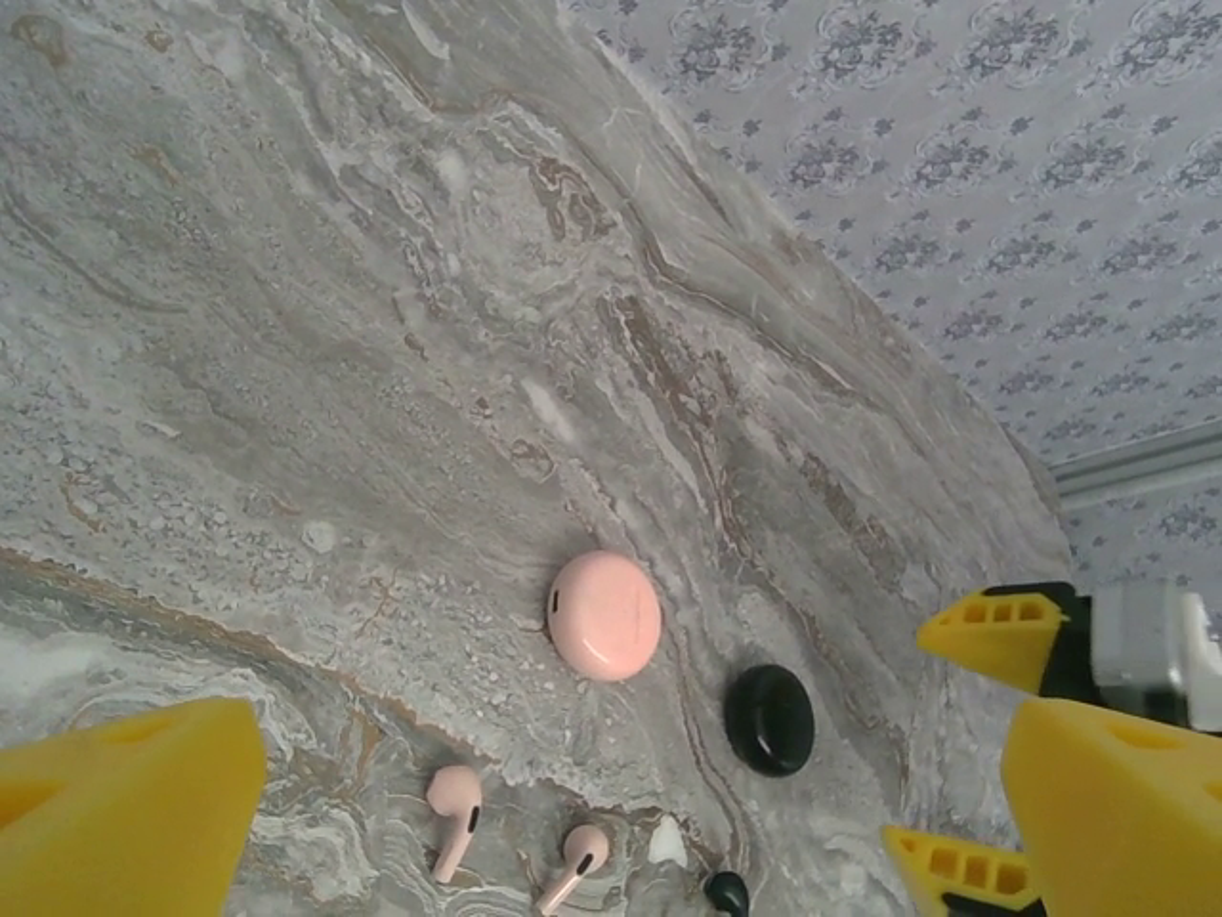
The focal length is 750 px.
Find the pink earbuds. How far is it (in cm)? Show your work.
Location: (453, 814)
Endpoints: (454, 767), (454, 872)
Size in the image = 872 - 767 = 105 px
True size ~ 3.0 cm
Depth = focal length * true size / size in the image = 750 * 3.0 / 105 = 21.4 cm
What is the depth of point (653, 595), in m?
0.302
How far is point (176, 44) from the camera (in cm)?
24.9
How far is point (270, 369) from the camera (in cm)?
23.8
